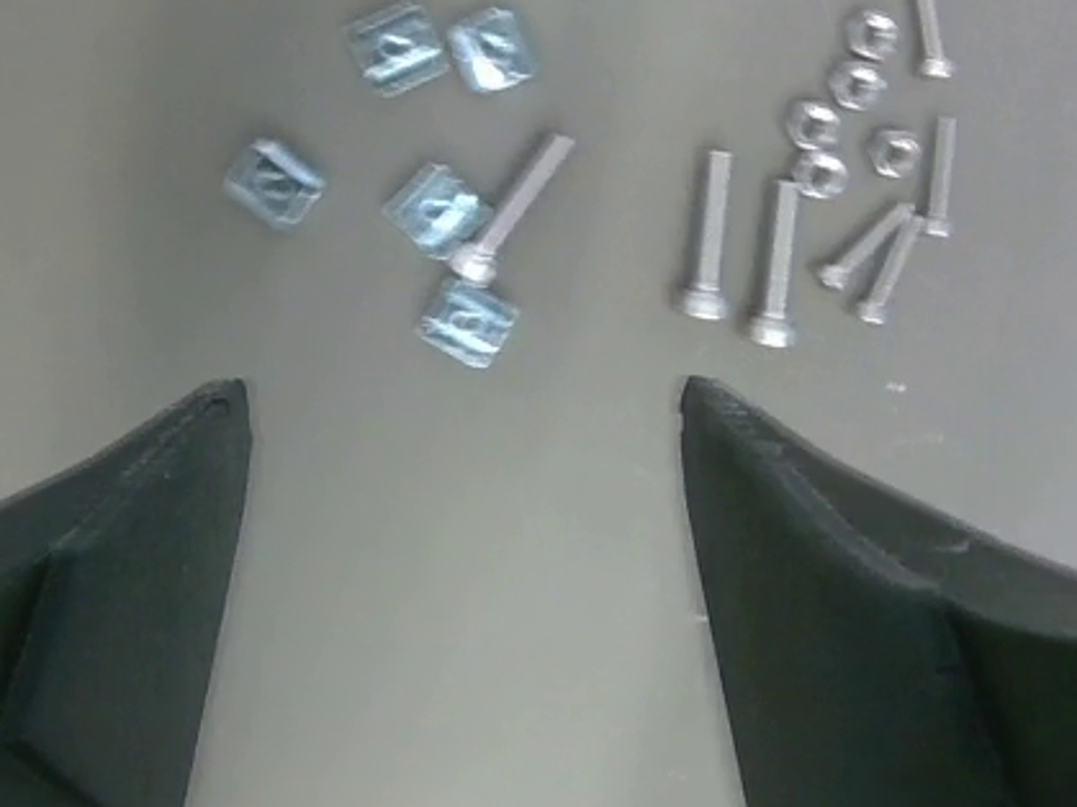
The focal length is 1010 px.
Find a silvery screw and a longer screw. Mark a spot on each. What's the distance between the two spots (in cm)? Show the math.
Silvery screw: at (769, 325), depth ≈ 29.6 cm
Longer screw: at (474, 260), depth ≈ 27.9 cm
Gap in the image plane ≈ 9.0 cm
Depth gap = 29.6 - 27.9 = 1.7 cm
Total distance = sqrt(gap in the image plane^2 + depth gap^2) = sqrt(9.0^2 + 1.7^2) = 9.2 cm
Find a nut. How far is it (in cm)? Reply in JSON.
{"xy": [810, 119], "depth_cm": 29.2}
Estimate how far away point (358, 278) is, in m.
0.282
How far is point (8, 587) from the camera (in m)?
0.075
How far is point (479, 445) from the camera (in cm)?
29.1
